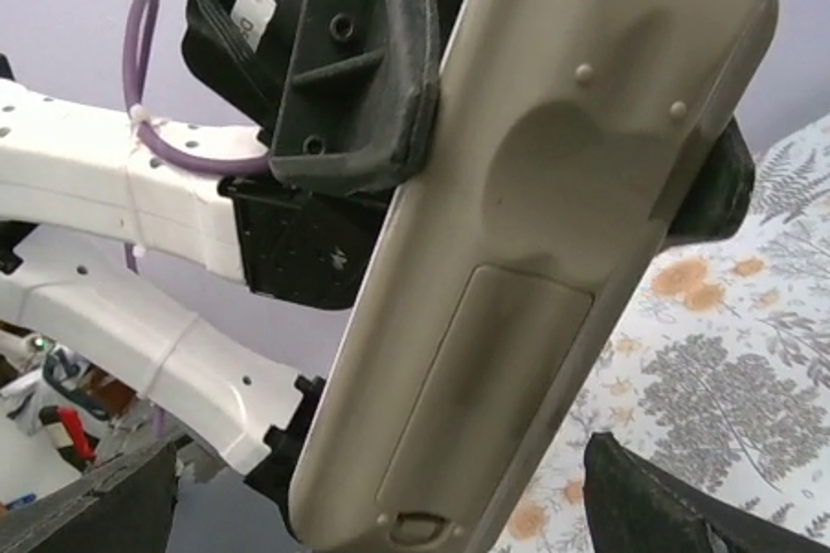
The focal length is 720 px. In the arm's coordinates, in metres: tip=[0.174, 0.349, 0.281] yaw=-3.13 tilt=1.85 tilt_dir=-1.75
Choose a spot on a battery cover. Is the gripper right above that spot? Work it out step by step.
Battery cover: at (487, 401)
Spot straight below the gripper: (379, 457)
Gap right in the image ≈ 0.026 m
Gap up in the image ≈ -0.005 m (measured in the arm's xy plane; from this camera angle, the point appears above the landing spot)
Image right, in the arm's axes = (cos(yaw), sin(yaw)) = (cos(-3.13), sin(-3.13)) = (-1.000, -0.012)
Image up, in the arm's axes = (-sin(yaw), cos(yaw)) = (0.012, -1.000)
Move = gap right × image right + gap up × image up = 0.026 × (-1.000, -0.012) + (-0.005) × (0.012, -1.000) = (-0.026, 0.005) m
New position = tip + move = (0.174, 0.349) + (-0.026, 0.005) = (0.148, 0.354) m
Length of the move = √((-0.026)² + 0.005²) = 0.026 m
Lined up (within 0.02 m)? 0.026 ≥ 0.02, so no
